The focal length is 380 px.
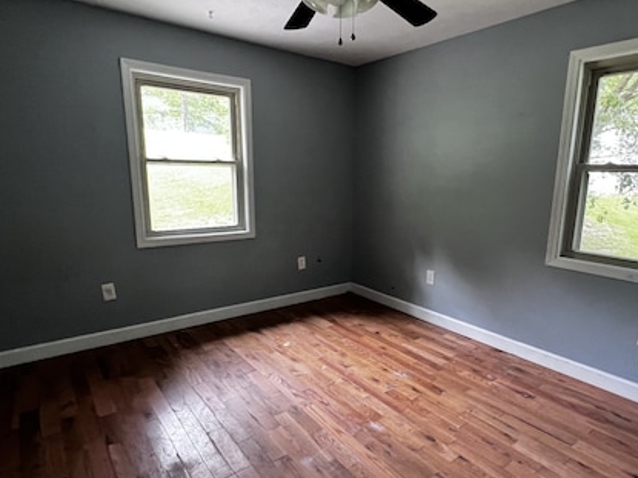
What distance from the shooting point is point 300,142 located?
143 inches

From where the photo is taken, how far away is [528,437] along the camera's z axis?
5.84ft

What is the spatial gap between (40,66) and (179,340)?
203 cm

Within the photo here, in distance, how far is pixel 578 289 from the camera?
7.41 ft

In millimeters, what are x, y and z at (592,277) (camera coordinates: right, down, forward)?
(1718, 243, 2190)

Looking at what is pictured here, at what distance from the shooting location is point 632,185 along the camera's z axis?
81.4 inches

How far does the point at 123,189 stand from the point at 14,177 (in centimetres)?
59

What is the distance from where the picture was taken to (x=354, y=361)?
2610 millimetres

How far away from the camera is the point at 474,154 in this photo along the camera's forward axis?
2806mm

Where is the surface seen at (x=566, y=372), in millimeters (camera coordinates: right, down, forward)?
(1665, 897, 2342)

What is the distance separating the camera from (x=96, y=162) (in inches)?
110

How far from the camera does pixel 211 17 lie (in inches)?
109

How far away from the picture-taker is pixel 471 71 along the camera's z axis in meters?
2.78

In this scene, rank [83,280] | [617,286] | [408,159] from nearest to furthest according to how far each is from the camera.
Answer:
[617,286] → [83,280] → [408,159]

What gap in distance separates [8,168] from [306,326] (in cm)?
229

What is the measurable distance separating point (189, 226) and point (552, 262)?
110 inches

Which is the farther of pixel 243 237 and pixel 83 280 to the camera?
pixel 243 237

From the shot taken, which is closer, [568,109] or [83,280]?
[568,109]

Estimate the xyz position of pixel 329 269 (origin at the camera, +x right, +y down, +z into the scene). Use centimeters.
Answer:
(14, 34, 404)

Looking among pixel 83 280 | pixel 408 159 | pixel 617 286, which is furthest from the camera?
pixel 408 159

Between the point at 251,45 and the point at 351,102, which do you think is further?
the point at 351,102

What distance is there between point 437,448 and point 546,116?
83.8 inches

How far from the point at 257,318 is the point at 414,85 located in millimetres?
2488
